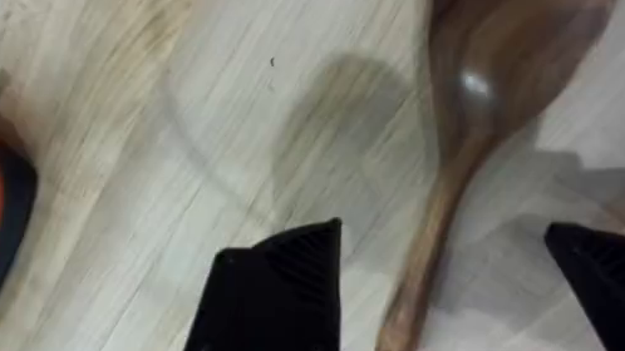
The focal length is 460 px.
From the camera's point of view, is the spot at pixel (x=384, y=21) or the spot at pixel (x=128, y=70) farther away? Reply in plain English. -> The spot at pixel (x=128, y=70) is further away.
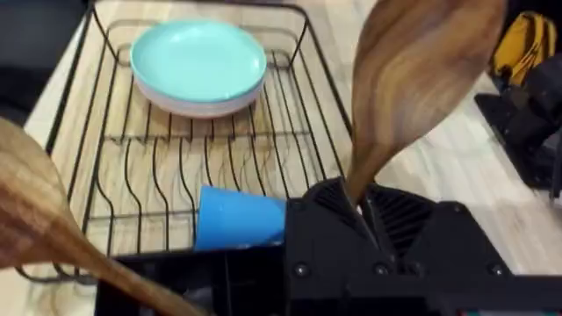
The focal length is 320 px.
From the camera's point of view, is the spot at pixel (x=505, y=236) or the spot at pixel (x=150, y=267) farther away? Reply in plain English. -> The spot at pixel (x=505, y=236) is further away.
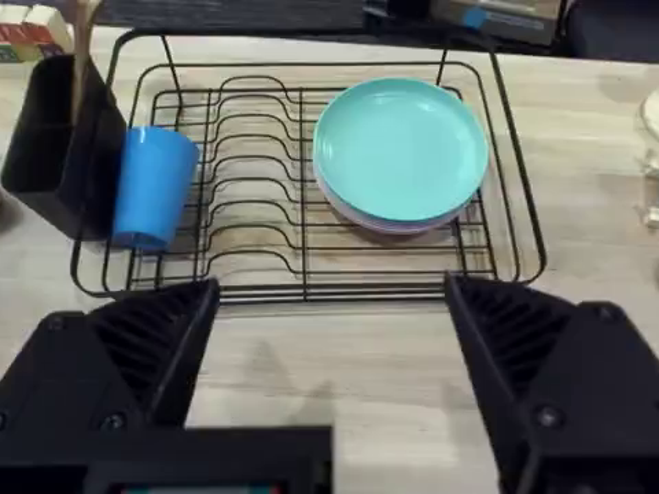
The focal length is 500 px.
From the camera's point of view, is the spot at pixel (x=238, y=65) or the spot at pixel (x=212, y=371) farther away? Reply in plain English. -> The spot at pixel (x=238, y=65) is further away.
